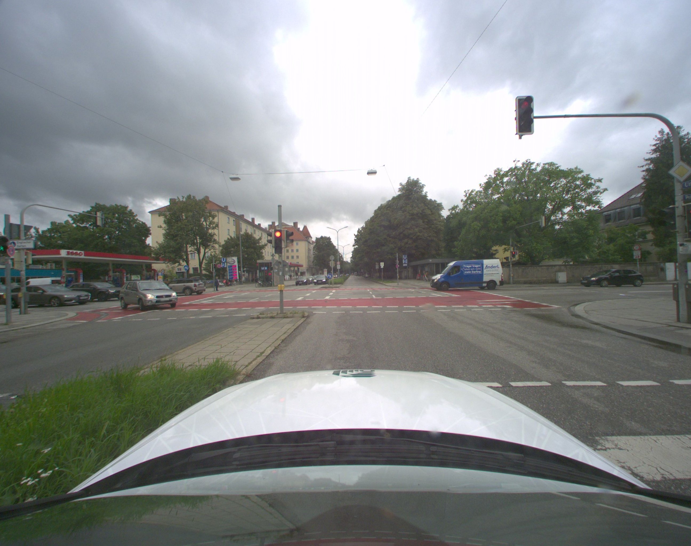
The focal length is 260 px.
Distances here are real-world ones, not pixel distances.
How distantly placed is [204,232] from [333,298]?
116 feet

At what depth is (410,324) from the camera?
7.58 meters

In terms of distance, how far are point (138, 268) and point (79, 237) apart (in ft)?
38.9

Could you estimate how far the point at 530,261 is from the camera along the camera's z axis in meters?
26.9

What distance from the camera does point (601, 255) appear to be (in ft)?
90.1

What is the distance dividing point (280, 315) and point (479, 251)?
24886 mm

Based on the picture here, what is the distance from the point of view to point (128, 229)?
223 feet

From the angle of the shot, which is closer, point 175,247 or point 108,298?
point 108,298

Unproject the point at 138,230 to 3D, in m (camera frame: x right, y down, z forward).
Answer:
(-49.48, -9.38, 60.35)

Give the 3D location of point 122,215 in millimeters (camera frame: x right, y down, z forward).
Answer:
(-50607, -12206, 57378)

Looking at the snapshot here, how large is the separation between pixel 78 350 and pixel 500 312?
40.3 ft

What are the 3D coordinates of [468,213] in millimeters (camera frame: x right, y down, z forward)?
(13106, -6379, 28612)

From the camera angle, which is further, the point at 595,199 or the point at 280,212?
the point at 595,199

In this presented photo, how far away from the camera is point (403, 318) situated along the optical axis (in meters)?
8.67

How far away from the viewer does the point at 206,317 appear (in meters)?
9.98

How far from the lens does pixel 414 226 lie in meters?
46.5

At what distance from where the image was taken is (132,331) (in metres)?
8.12

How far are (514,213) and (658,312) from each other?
58.9 feet

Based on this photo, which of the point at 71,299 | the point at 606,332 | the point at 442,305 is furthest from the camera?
the point at 71,299

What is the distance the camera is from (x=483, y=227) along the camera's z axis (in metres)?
25.8

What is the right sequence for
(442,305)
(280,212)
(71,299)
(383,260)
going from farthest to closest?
(383,260)
(71,299)
(442,305)
(280,212)

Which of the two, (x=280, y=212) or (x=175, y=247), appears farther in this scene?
(x=175, y=247)

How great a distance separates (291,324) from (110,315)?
10416 mm
